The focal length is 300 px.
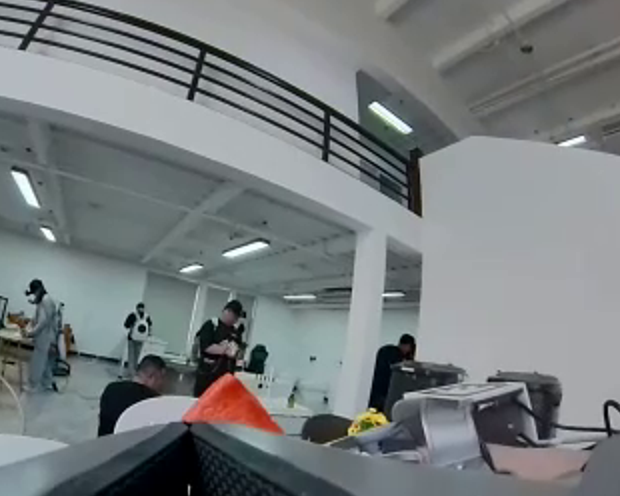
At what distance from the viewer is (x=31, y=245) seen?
13.302ft

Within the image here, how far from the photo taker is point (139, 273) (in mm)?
5308

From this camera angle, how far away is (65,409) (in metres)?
2.336

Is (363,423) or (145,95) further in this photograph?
(145,95)

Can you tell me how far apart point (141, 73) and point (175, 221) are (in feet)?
7.918

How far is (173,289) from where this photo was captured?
5145mm

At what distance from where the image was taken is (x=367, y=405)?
294.1cm

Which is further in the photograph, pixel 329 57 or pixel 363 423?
pixel 329 57

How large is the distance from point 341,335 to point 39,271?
6211 millimetres

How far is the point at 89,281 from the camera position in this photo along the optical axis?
462.3 cm

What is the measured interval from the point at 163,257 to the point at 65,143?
3.200m

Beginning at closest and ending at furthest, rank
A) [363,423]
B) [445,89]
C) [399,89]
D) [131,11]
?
[363,423]
[131,11]
[399,89]
[445,89]

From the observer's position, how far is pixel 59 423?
199.1cm

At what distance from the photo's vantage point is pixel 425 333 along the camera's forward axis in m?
3.648

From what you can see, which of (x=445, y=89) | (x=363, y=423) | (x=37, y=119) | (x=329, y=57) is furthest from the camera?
(x=445, y=89)

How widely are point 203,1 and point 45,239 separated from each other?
4924 millimetres

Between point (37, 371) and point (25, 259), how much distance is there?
2.909m

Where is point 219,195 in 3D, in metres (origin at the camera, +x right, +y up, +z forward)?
(-0.949, 0.592, 3.182)

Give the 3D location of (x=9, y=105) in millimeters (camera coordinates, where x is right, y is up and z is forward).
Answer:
(-1971, 1129, 1332)

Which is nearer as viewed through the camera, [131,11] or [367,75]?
[131,11]

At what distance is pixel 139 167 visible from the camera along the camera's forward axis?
9.083 feet

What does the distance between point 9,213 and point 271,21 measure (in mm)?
5430

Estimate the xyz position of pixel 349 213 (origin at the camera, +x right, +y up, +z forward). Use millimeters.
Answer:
(384, 341, 3134)
